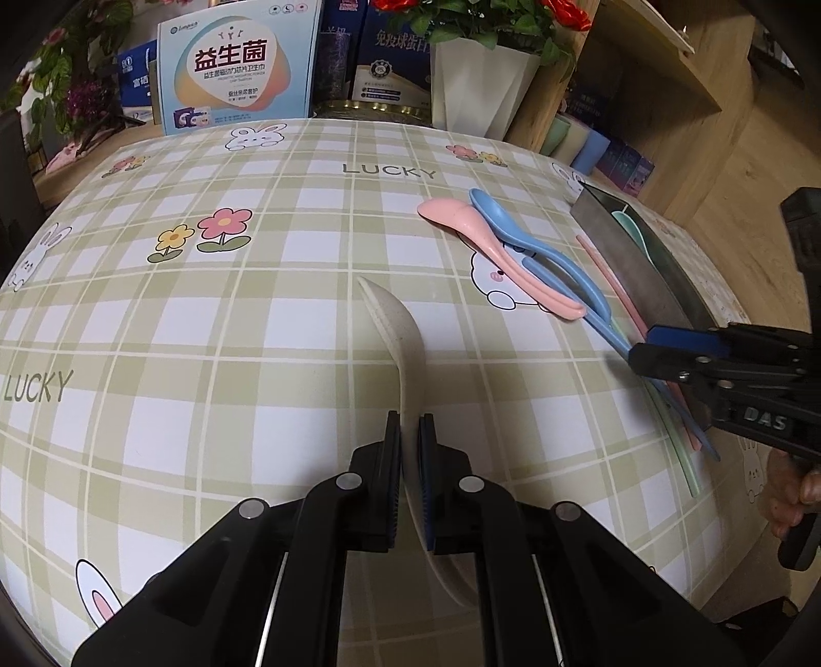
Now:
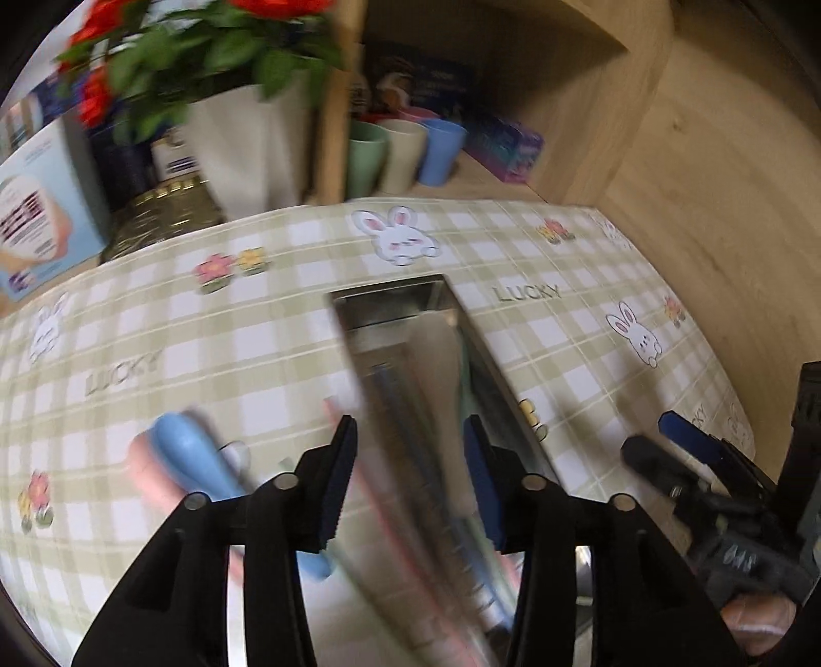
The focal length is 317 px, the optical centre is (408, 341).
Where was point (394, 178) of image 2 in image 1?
[562, 157]
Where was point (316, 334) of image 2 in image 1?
[557, 207]
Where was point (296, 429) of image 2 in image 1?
[565, 242]
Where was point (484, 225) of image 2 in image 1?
hidden
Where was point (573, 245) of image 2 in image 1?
[675, 240]
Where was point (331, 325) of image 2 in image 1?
[565, 207]
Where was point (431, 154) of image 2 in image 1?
[585, 149]
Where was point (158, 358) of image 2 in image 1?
[435, 174]
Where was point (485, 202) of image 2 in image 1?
[619, 193]
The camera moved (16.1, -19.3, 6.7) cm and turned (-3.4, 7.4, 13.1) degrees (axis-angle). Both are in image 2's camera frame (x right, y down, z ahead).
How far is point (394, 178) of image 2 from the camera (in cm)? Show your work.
In image 1: (562, 157)
Lens distortion: too large to triangulate
Estimated depth ≈ 41.3 cm
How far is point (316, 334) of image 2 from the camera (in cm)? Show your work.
In image 1: (557, 207)
Lens distortion: too large to triangulate
Estimated depth ≈ 24.5 cm
